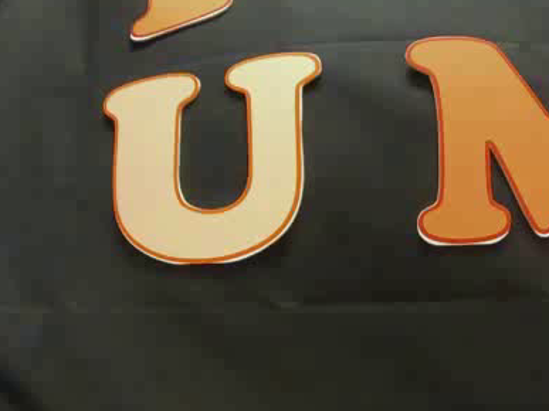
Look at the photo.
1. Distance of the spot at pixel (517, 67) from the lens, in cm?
about 53.7 centimeters
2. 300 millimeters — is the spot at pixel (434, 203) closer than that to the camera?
no
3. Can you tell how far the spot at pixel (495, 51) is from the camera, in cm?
about 54.5 centimeters
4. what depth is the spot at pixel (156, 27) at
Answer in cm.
about 68.3 centimeters
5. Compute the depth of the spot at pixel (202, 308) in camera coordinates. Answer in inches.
about 22.5 inches
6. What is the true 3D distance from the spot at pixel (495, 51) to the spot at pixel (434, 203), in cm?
about 26.8 centimeters
